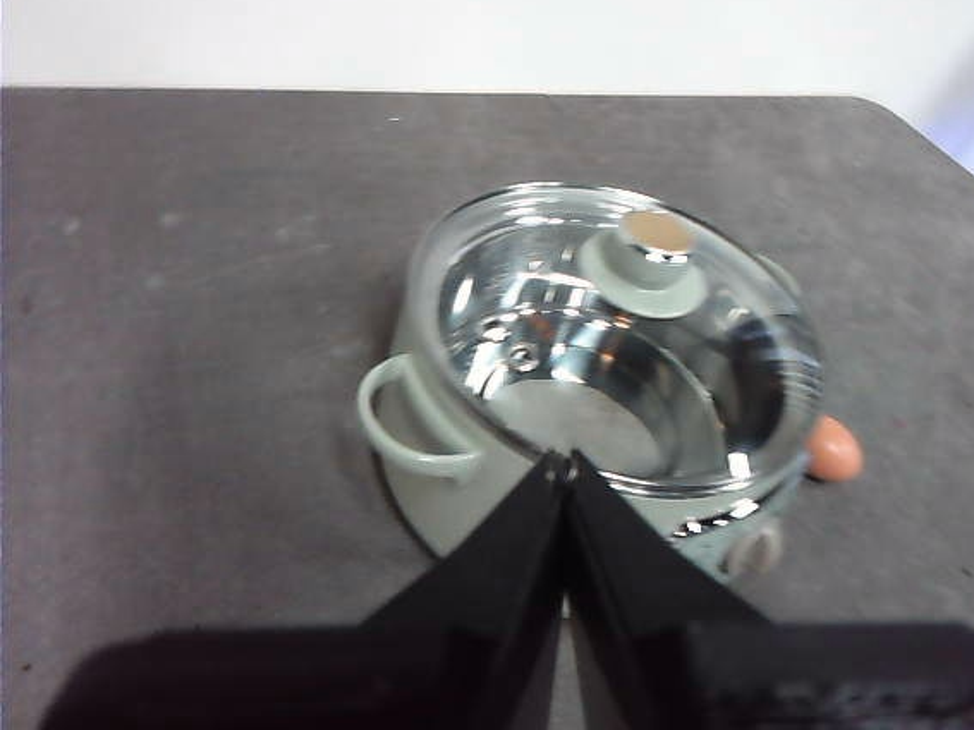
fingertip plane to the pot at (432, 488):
8.6 inches.
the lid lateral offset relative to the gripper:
Right 1.6 inches.
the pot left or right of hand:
Left.
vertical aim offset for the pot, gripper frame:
Down 5.6 inches.
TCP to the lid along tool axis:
14.8 inches.
